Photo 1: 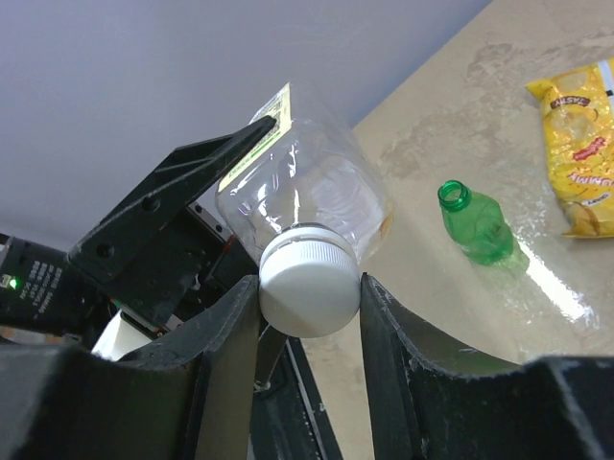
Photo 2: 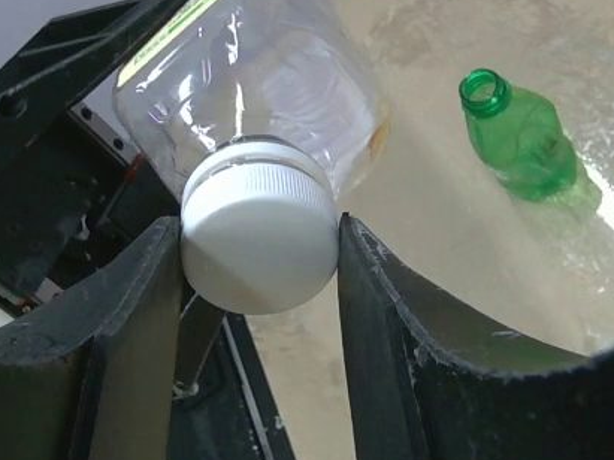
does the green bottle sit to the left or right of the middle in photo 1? Right
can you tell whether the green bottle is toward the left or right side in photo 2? Right
